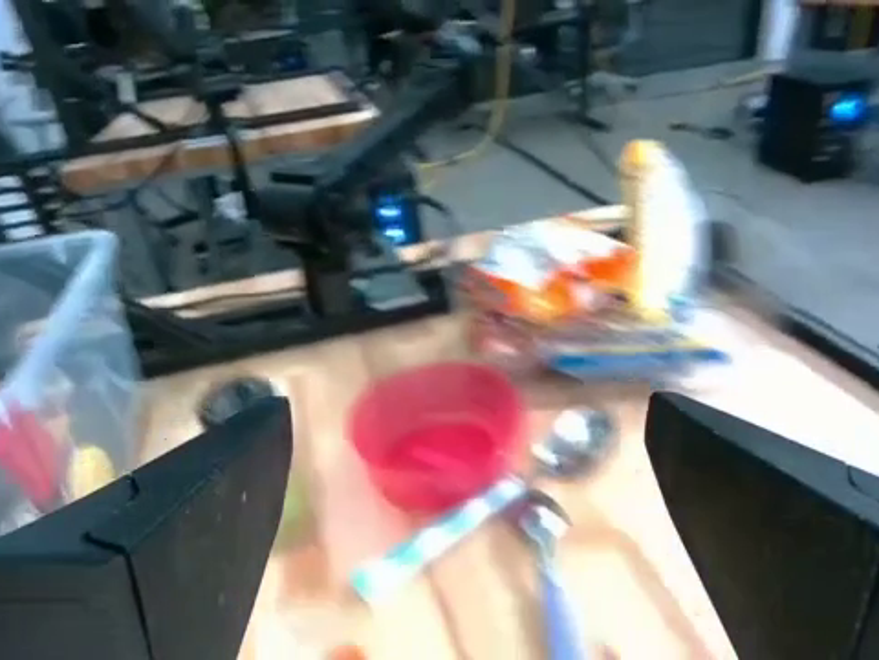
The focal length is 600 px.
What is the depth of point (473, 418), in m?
0.451
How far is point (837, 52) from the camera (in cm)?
297.5
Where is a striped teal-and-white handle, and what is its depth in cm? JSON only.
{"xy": [383, 574], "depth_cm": 33.8}
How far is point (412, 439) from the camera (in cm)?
44.7
